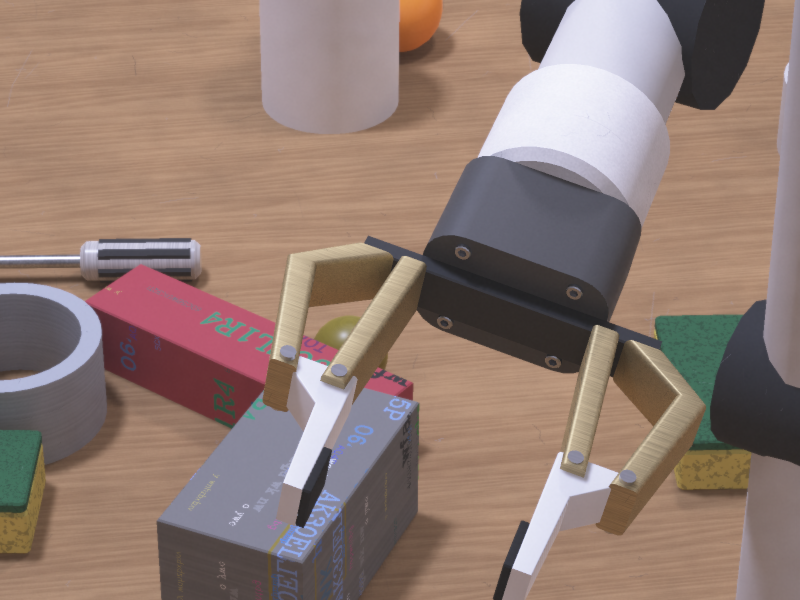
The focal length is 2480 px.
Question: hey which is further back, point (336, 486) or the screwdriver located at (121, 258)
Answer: The screwdriver located at (121, 258), I'd say.

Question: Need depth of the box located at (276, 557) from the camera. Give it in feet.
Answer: It's roughly 3.5 feet from the lens.

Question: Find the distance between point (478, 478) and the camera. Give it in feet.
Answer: Its depth is about 4.0 feet.

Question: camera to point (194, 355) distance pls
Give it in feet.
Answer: Close to 4.1 feet.

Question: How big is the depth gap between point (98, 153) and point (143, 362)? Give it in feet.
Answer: Looks like 0.7 feet.

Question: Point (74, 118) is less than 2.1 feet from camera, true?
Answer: no

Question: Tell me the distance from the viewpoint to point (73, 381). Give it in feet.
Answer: I'd say 4.0 feet.

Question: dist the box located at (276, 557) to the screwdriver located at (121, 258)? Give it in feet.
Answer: Somewhere around 1.1 feet.

